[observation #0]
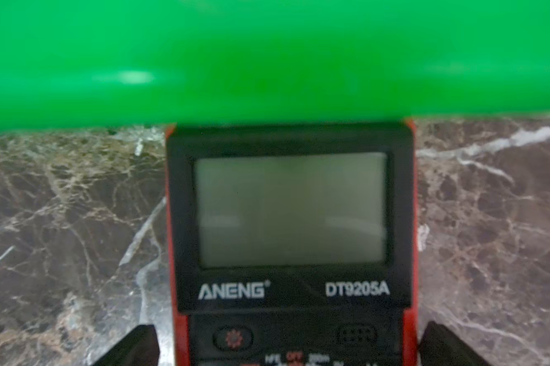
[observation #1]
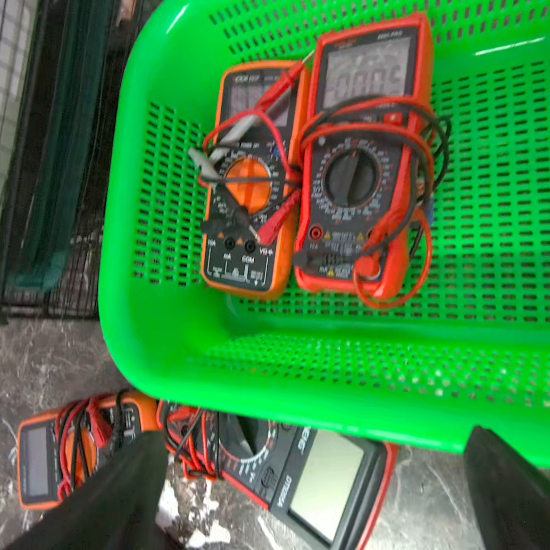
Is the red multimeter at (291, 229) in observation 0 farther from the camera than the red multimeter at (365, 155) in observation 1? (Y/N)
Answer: N.
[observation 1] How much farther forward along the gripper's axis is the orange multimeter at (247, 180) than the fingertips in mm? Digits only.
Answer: 176
